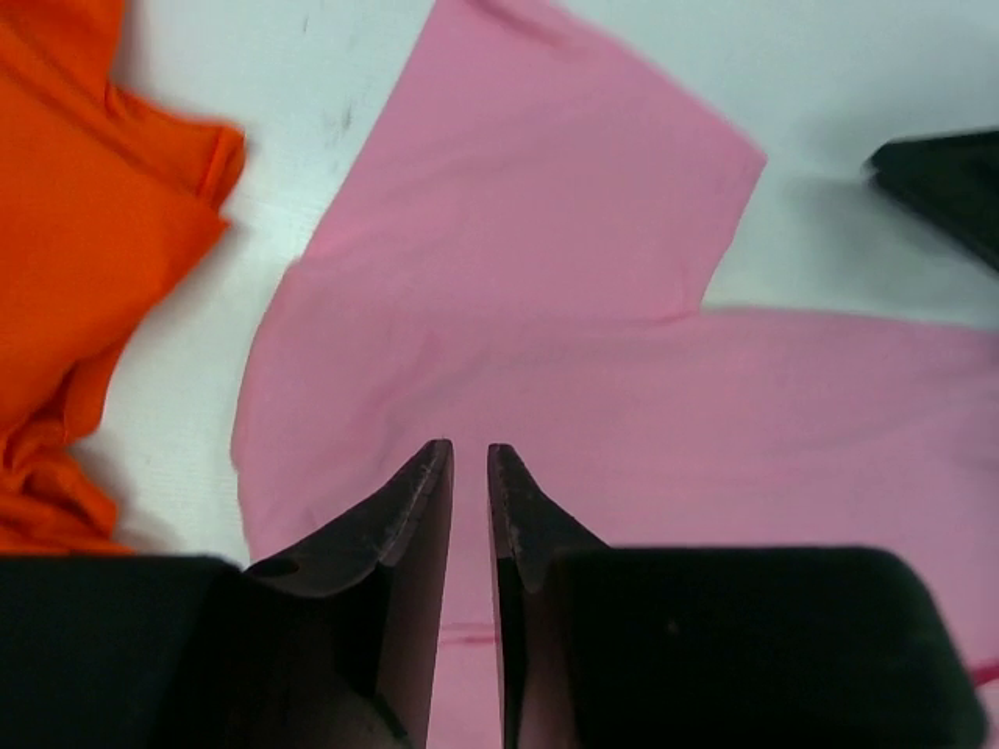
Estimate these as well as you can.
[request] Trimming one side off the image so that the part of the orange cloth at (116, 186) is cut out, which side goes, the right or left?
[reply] left
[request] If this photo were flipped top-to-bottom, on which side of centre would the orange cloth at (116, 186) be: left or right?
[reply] left
